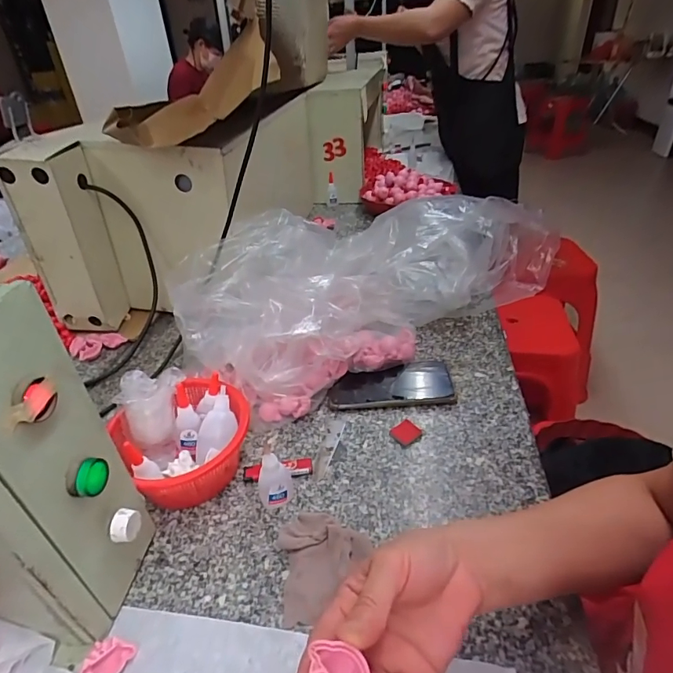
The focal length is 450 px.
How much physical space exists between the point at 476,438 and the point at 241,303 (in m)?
0.33

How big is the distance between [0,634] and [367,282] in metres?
0.53

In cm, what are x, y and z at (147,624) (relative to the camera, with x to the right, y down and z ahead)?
(-15.8, 24.2, 37.5)

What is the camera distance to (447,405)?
567mm

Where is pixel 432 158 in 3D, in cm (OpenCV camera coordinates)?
(34.1, -63.4, 158.4)

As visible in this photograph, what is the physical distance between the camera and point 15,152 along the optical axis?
1.921 ft

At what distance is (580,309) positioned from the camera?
58.71 inches

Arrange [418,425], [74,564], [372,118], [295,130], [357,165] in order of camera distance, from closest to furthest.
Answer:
[74,564]
[418,425]
[295,130]
[357,165]
[372,118]

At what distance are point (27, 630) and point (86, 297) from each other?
48.1 cm

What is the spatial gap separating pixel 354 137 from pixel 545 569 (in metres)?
1.08

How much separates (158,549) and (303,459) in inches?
6.61

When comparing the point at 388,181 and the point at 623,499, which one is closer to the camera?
the point at 623,499

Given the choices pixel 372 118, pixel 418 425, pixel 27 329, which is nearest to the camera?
pixel 27 329

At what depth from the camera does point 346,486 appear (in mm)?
478

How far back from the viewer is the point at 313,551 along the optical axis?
0.40 m

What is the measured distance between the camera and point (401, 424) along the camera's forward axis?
53.7 cm

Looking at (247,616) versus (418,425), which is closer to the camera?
(247,616)

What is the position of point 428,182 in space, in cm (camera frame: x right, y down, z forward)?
(23.3, -39.0, 112.7)

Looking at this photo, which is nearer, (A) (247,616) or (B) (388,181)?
(A) (247,616)

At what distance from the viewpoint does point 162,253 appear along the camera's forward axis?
726 mm

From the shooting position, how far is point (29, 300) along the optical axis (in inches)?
11.05

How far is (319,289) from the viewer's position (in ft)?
1.97

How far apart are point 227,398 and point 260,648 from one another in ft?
0.79
